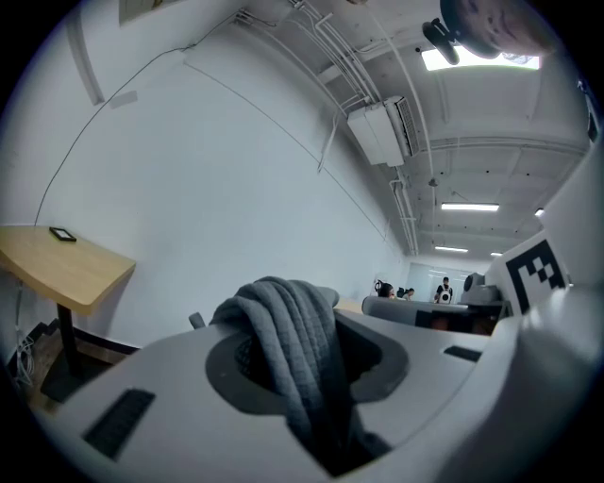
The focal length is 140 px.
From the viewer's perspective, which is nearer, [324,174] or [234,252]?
[234,252]

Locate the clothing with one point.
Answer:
[288,331]

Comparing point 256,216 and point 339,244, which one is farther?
point 339,244

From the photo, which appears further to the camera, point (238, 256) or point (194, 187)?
point (238, 256)

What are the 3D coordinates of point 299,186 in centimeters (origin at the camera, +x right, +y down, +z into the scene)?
(-3.2, -48.1, 119.0)

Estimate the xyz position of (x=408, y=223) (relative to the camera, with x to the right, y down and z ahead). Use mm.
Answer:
(2369, -417, 2783)

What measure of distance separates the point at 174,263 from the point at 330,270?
1448 millimetres

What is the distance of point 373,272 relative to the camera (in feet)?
8.569

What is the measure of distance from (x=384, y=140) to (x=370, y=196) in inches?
39.23

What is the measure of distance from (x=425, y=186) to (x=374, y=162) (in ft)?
5.853

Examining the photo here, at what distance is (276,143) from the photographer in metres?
0.991

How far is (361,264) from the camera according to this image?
2.183m

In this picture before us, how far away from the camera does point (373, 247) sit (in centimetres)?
245.1

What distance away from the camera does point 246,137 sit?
0.827 meters

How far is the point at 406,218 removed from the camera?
2.567 m

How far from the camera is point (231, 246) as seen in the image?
2.830 ft

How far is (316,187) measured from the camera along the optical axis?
1.329 meters

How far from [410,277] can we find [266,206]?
562.4cm
